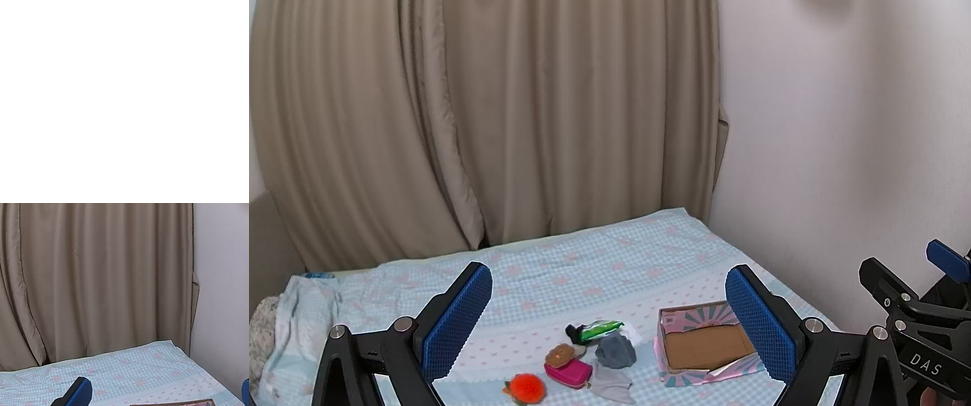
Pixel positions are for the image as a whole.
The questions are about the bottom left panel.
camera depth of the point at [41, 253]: 98.5 centimeters
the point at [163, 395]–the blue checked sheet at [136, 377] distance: 19.7 centimeters
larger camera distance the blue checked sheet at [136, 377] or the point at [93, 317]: the point at [93, 317]
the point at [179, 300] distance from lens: 125.8 centimeters
